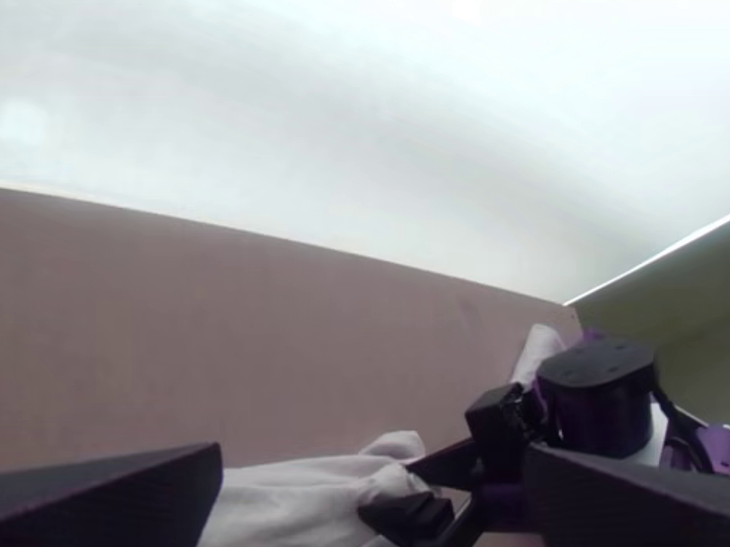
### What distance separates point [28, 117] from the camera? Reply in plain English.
Point [28, 117] has a depth from the camera of 43.0 centimeters.

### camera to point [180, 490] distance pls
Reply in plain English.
The camera sees point [180, 490] at a depth of 8.3 centimeters.

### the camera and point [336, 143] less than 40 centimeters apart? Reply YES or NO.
NO

